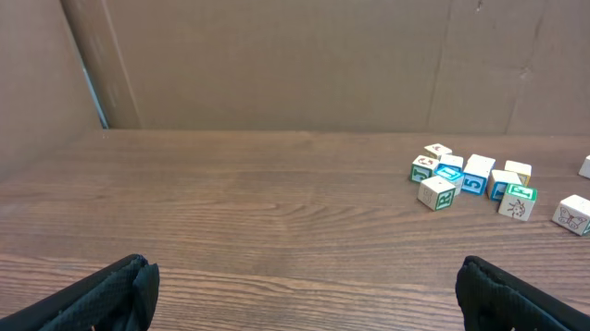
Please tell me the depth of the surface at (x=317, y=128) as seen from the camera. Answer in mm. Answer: 639
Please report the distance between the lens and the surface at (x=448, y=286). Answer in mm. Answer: 287
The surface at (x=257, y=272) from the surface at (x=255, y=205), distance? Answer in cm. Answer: 11.7
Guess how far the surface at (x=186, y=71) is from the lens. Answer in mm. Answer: 637
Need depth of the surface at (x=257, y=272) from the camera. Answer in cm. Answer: 31.2
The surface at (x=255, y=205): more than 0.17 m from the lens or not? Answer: yes
